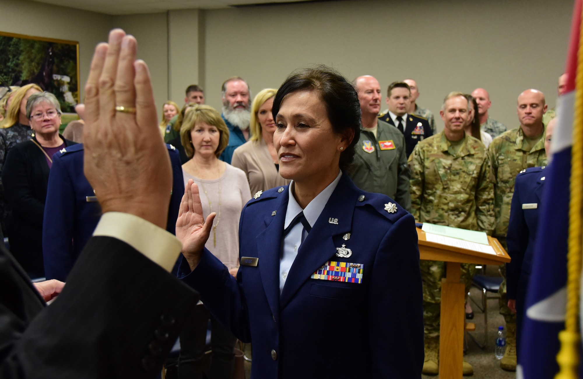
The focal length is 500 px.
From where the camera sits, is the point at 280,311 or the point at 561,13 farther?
the point at 561,13

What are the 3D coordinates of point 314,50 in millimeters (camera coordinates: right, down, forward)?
(442, -2685, 9625)

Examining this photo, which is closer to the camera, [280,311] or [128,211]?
[128,211]

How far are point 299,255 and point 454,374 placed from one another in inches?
69.0

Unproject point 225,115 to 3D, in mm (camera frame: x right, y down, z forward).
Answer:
(-630, -702, 4730)

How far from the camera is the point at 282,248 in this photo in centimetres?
159

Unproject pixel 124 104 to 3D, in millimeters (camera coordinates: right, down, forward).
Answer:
(-241, -123, 719)

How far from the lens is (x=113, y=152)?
2.38 feet

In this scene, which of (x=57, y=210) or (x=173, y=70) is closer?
(x=57, y=210)

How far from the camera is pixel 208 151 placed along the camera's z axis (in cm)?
328

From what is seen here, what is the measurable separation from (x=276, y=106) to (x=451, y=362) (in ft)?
6.18

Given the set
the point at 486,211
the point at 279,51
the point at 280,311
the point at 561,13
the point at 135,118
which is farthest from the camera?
the point at 279,51

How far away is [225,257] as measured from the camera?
3084mm

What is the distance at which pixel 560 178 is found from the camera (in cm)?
49

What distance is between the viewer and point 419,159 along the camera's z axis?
14.5 feet

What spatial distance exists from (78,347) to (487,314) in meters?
4.96

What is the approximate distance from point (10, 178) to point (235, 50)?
7522 mm

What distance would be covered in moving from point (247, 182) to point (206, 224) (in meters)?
1.94

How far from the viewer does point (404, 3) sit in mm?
8797

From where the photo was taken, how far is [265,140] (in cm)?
374

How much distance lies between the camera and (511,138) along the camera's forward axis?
15.2ft

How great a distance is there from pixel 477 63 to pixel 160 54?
21.2 ft

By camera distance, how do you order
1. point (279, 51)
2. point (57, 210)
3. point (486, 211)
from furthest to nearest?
point (279, 51)
point (486, 211)
point (57, 210)
